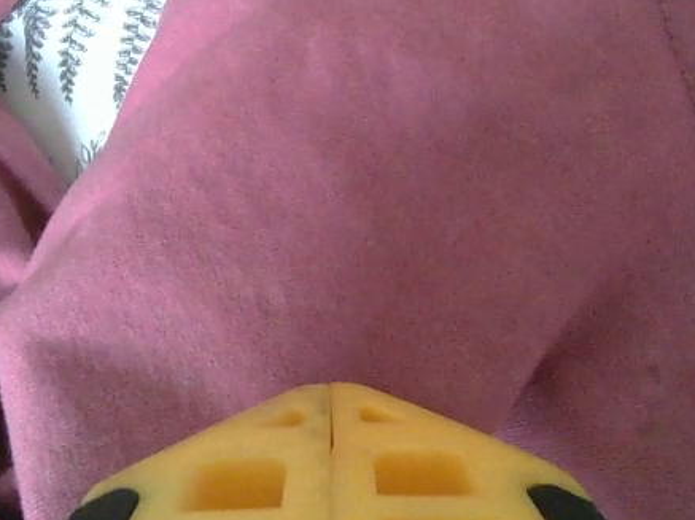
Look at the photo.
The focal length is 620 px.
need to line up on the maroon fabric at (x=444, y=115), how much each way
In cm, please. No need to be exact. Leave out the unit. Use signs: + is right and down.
2, -4
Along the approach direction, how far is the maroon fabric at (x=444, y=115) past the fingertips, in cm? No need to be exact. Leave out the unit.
3
